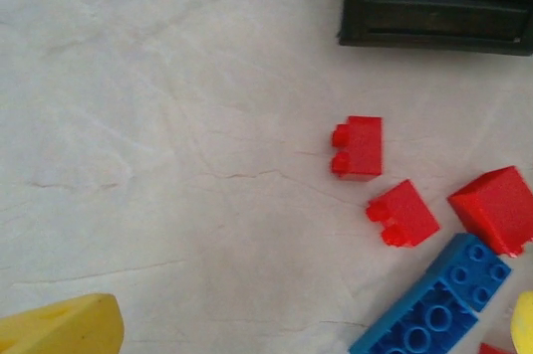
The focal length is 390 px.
Is the blue brick at column 470, row 268 lost if only the right half of the frame is kept?
No
If the image were mistakenly rotated a full 360 degrees, which side of centre would the small red lego at column 408, row 222 land on, left or right?
Right
